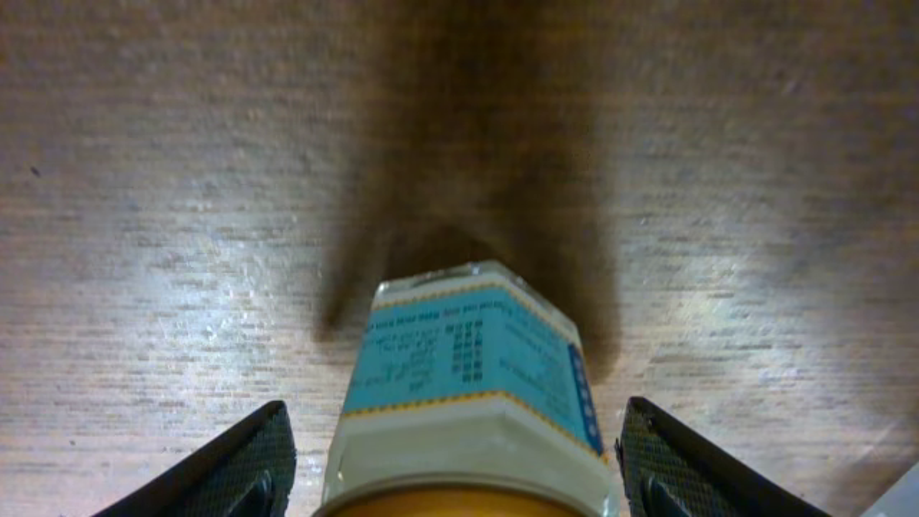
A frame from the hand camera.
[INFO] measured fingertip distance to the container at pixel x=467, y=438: 42 millimeters
